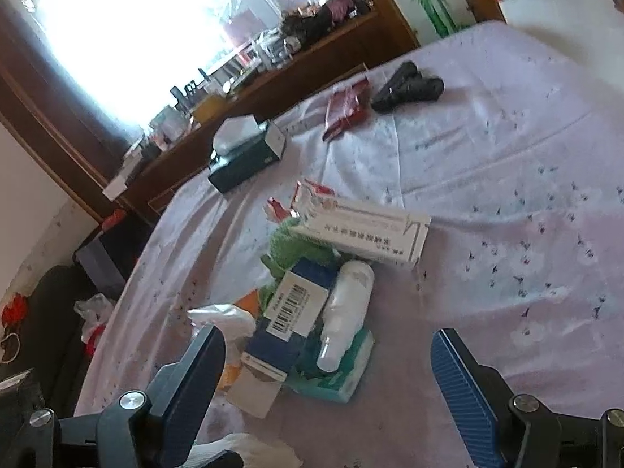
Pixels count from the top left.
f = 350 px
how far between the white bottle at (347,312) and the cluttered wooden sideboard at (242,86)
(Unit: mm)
roughly 863 millimetres
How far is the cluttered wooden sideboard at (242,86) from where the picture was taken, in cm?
roughly 90.6 centimetres
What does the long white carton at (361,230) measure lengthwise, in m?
roughly 0.117 metres
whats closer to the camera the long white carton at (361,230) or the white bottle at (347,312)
the white bottle
